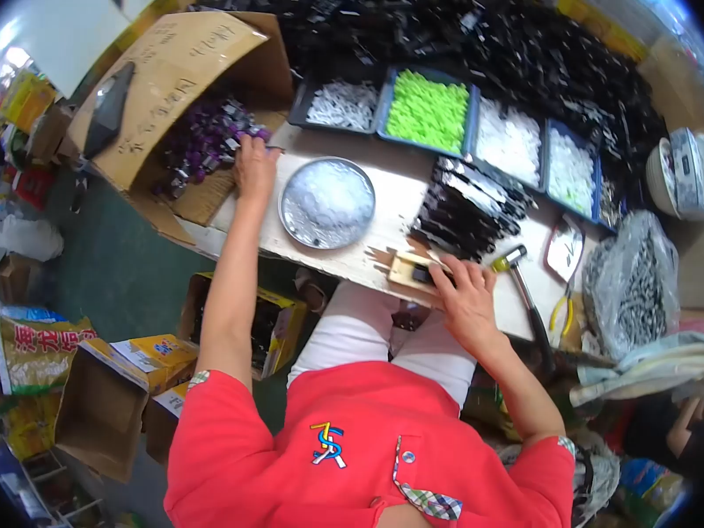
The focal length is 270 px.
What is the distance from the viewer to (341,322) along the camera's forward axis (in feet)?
1.575

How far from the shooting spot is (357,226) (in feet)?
1.320

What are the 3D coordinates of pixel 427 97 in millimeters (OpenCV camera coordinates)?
(128, -278, 379)

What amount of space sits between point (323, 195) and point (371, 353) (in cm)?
29.1

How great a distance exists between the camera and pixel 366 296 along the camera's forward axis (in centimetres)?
49.0

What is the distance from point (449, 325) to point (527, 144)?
1.122 ft

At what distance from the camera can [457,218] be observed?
0.354 meters

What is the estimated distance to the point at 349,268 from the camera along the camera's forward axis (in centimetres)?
40.0

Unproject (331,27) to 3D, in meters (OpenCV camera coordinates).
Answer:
(-0.028, -0.356, 0.293)

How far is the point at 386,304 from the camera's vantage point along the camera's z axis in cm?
50.4

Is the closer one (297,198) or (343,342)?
(297,198)

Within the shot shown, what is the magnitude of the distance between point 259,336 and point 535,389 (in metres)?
0.670

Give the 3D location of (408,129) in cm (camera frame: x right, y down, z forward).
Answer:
(8.9, -20.7, 37.7)

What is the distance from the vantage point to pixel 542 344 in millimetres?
364

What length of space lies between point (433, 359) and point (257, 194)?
0.457 m

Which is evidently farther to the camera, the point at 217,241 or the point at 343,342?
the point at 343,342

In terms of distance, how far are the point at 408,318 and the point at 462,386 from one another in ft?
0.673

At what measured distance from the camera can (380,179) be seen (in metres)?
0.415

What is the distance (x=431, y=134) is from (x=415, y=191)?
0.322 feet

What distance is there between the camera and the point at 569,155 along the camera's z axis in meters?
0.357
